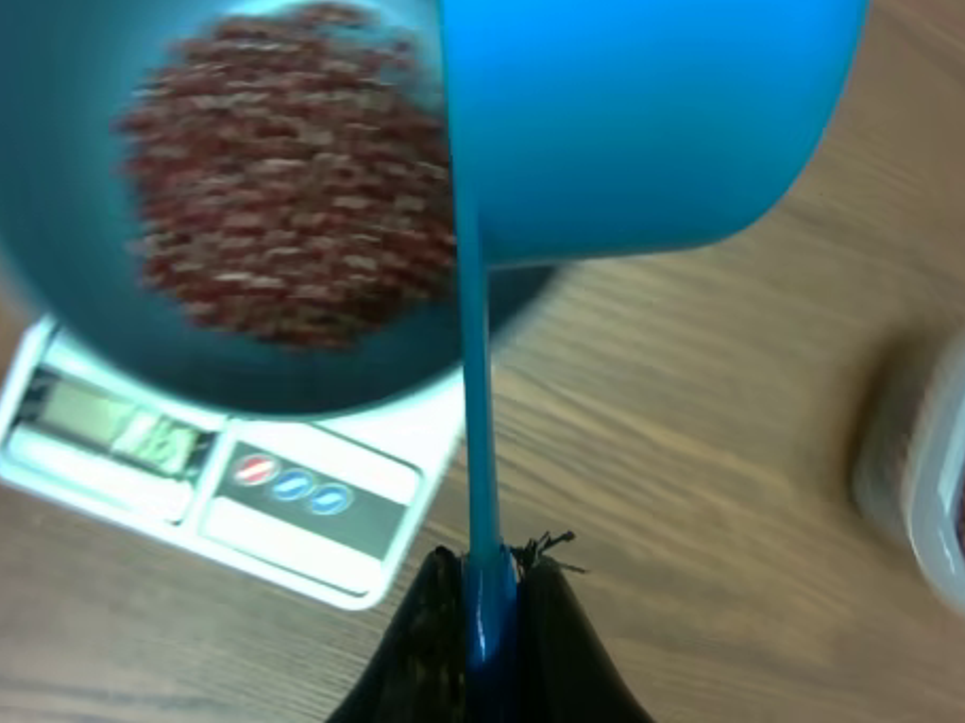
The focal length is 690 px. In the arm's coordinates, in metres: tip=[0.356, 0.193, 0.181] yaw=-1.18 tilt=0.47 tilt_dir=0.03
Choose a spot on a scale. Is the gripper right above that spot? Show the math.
Scale: pixel (292, 500)
Spot straight below the gripper: (434, 433)
Gap right in the picture ≈ -0.052 m
Gap up in the picture ≈ -0.025 m
Picture right, in the arm's axes = (cos(yaw), sin(yaw)) = (cos(-1.18), sin(-1.18)) = (0.381, -0.925)
Picture up, in the arm's axes = (-sin(yaw), cos(yaw)) = (0.925, 0.381)
Move = gap right * picture right + gap up * picture up = -0.052 * (0.381, -0.925) + (-0.025) * (0.925, 0.381) = (-0.043, 0.039) m
New position = tip + move = (0.356, 0.193) + (-0.043, 0.039) = (0.313, 0.232) m
Length of the move = sqrt((-0.043)^2 + 0.039^2) = 0.058 m
Lined up (within 0.02 m)? 0.058 >= 0.02, so no
